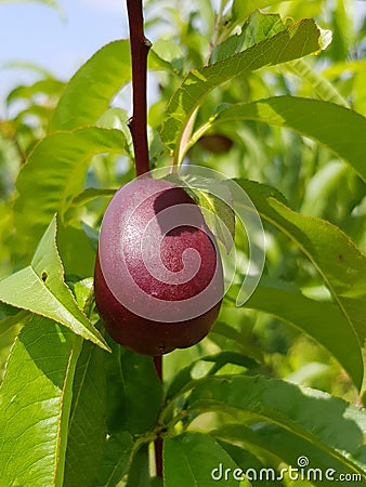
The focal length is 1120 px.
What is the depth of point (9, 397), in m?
0.352
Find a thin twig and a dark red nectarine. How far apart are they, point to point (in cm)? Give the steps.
Thin twig: pixel (158, 438), depth: about 44.1 cm
Dark red nectarine: pixel (157, 268), depth: about 35.6 cm
Difference in the image plane: about 6.9 cm
Depth difference = 44.1 - 35.6 = 8.5 cm
Total distance = sqrt(difference in the image plane^2 + depth difference^2) = sqrt(6.9^2 + 8.5^2) = 10.9 cm
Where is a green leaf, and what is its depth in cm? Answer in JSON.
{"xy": [232, 68], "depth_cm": 36.6}
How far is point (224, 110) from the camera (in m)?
0.429
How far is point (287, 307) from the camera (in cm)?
46.4
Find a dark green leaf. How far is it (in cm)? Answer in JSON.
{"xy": [250, 34], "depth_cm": 36.9}
